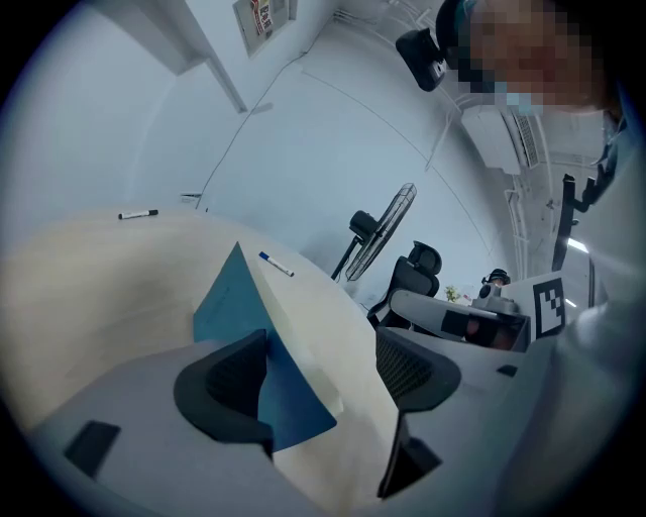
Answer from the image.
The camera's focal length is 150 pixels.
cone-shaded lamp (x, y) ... cone-shaded lamp not found
far object the spot at pixel 424,217 vs the office chair ... spot at pixel 424,217
